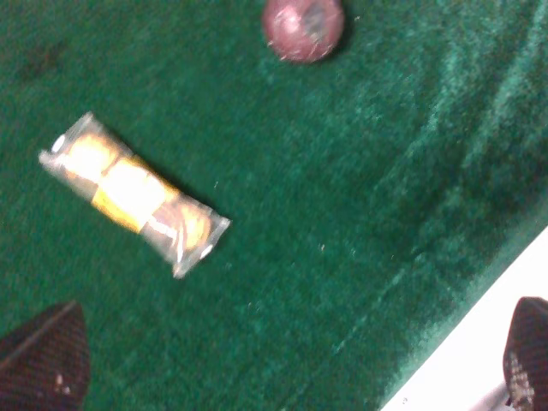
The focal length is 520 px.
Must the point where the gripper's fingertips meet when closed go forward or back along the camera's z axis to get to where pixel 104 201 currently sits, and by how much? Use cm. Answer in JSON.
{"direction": "forward", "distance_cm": 25.5}

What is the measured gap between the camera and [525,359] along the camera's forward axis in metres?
0.115

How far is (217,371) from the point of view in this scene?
413mm

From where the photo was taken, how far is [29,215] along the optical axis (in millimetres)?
404

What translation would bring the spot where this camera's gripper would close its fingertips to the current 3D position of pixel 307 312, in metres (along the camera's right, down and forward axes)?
(0.020, 0.054, 0.293)

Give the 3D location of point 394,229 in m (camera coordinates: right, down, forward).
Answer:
(0.094, 0.016, 0.421)

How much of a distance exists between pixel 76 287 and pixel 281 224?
166mm

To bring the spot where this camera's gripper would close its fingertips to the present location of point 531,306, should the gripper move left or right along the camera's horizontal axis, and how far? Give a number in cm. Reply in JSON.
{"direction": "right", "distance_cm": 5.1}

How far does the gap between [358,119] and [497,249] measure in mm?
156

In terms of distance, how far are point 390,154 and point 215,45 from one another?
0.538ft

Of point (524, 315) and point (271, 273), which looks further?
point (271, 273)

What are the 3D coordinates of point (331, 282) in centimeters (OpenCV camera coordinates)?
(4.3, 5.9, 41.8)

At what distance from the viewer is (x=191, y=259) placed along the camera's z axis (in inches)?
15.12

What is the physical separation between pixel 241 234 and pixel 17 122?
0.192 meters

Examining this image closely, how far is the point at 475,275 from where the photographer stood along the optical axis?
1.398ft

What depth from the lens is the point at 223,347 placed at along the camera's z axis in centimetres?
41.3

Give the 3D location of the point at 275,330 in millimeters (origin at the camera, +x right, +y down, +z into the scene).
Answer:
(-3, 98, 416)

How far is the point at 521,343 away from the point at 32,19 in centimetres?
41.4

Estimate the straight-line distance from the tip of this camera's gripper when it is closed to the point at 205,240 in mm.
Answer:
271

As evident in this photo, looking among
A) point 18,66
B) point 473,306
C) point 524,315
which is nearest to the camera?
point 524,315

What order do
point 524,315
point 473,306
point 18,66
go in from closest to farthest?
1. point 524,315
2. point 18,66
3. point 473,306

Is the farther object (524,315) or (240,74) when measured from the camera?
(240,74)

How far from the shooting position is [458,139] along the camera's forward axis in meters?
0.425

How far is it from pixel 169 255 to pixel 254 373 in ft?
0.388

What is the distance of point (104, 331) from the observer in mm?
407

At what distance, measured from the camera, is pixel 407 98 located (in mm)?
422

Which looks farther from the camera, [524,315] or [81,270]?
[81,270]
